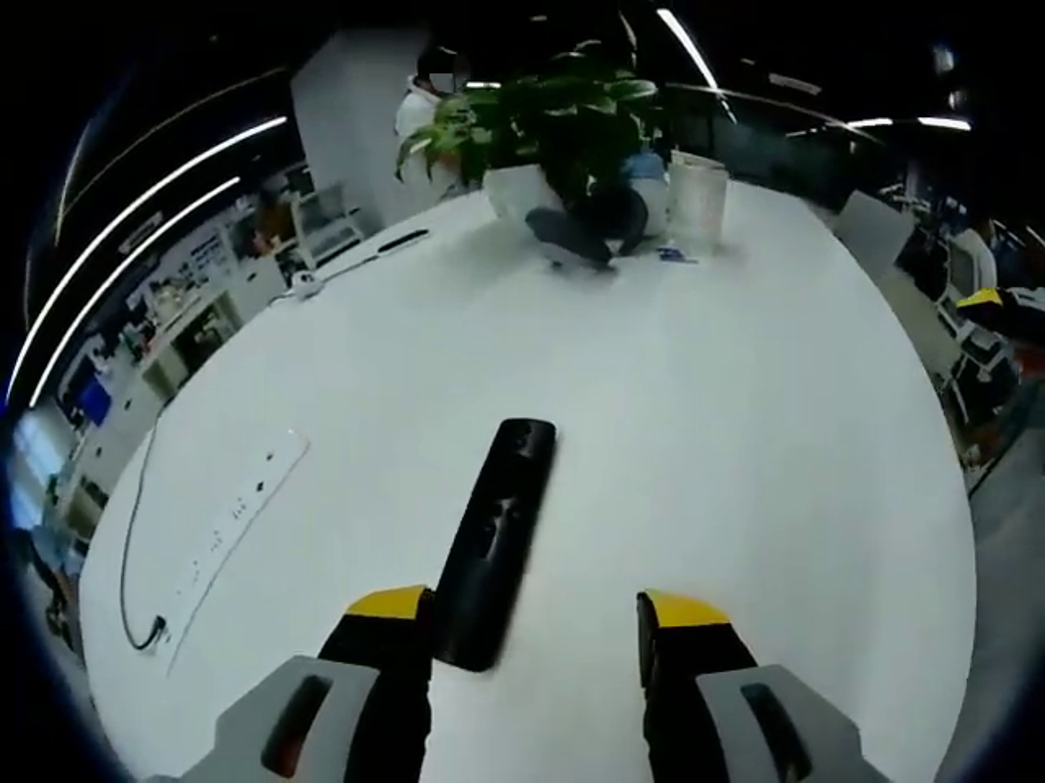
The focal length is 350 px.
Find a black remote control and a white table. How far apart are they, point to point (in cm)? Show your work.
Black remote control: pixel (493, 537), depth ≈ 17.3 cm
White table: pixel (768, 457), depth ≈ 19.1 cm
Offset across the image ≈ 17.8 cm
Depth offset = 19.1 - 17.3 = 1.8 cm
Straight-line distance = √(offset across the image² + depth offset²) = √(17.8² + 1.8²) = 17.9 cm
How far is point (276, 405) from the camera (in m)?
0.31
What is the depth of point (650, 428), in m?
0.22
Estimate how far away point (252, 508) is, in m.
0.22
